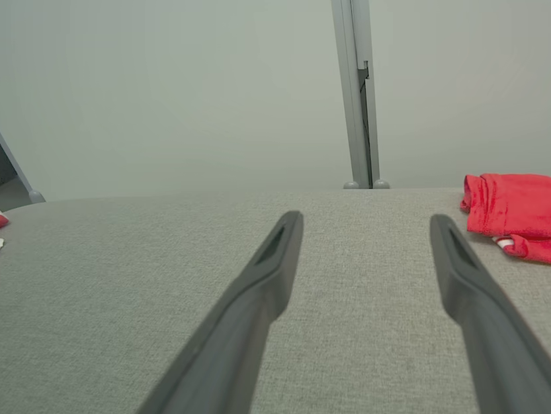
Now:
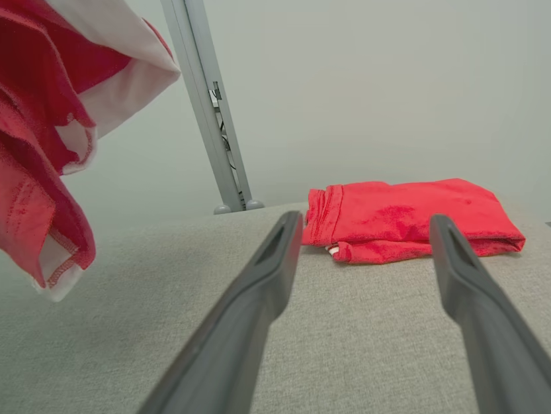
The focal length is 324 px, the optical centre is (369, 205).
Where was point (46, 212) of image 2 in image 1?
moved
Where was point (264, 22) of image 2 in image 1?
[423, 0]
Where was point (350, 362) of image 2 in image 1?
hidden
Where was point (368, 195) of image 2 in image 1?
[537, 188]
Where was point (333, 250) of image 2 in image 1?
[504, 242]
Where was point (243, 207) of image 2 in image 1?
[370, 185]
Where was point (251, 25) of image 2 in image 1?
[409, 4]
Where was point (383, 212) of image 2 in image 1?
out of view
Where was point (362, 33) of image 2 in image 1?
[526, 13]
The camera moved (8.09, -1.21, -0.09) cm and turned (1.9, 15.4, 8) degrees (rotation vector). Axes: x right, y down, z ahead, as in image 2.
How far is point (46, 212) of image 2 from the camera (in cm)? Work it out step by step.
Same point in image 1: it moved, so can't triangulate
Depth ≈ 16.7 cm
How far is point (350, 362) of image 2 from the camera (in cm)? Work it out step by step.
Same point in image 1: hidden, so can't triangulate
Depth ≈ 22.2 cm
